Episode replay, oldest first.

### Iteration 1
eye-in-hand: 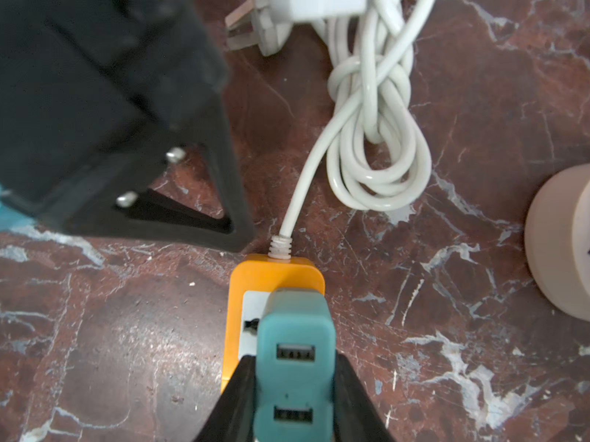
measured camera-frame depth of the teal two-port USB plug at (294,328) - 8.0 cm
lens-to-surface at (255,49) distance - 16.9 cm
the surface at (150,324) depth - 15.4 cm

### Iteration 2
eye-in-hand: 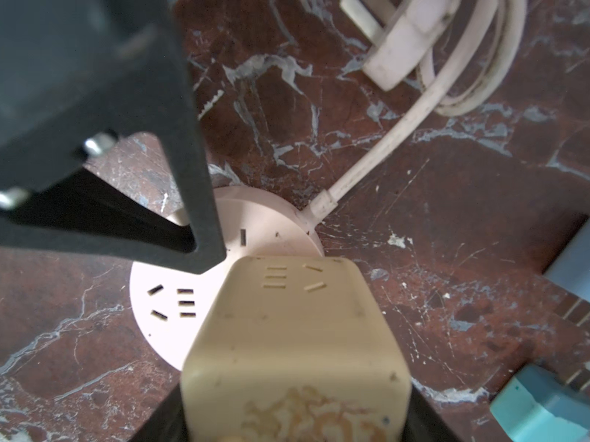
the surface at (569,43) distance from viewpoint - 12.3 cm
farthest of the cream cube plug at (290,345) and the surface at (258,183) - The surface at (258,183)
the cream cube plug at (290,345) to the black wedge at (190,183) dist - 4.9 cm
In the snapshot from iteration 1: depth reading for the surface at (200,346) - 15.5 cm
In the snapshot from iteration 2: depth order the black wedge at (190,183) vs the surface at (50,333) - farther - The surface at (50,333)
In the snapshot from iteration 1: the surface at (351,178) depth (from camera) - 13.9 cm
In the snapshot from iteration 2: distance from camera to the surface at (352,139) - 13.2 cm
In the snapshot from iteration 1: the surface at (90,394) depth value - 14.9 cm
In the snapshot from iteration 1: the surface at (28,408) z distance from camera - 14.6 cm
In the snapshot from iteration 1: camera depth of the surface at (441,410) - 16.4 cm
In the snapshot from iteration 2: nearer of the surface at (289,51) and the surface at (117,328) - The surface at (289,51)
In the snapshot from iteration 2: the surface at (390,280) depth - 15.8 cm
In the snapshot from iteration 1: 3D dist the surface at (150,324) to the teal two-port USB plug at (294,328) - 12.0 cm
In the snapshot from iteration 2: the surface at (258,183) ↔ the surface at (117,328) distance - 13.0 cm
